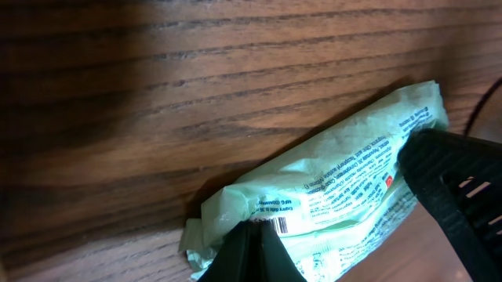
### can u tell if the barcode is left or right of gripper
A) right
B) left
A) right

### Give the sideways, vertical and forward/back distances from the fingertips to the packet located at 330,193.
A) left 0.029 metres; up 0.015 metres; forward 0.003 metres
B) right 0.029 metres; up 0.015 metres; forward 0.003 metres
B) right 0.029 metres; up 0.015 metres; forward 0.003 metres

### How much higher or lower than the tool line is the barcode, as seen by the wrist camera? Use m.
up 0.008 metres

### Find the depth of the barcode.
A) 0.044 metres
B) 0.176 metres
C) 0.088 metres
C) 0.088 metres

